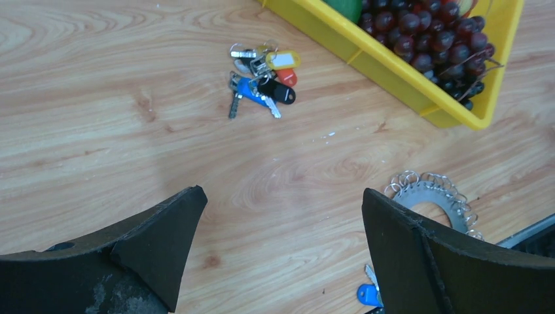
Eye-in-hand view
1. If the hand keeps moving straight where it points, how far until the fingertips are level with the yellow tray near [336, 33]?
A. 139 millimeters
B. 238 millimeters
B. 238 millimeters
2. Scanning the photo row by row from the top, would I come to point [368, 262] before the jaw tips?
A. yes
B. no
B. no
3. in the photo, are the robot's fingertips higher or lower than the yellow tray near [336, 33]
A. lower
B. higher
A. lower
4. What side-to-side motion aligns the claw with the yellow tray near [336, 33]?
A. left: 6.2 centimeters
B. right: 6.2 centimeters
B. right: 6.2 centimeters
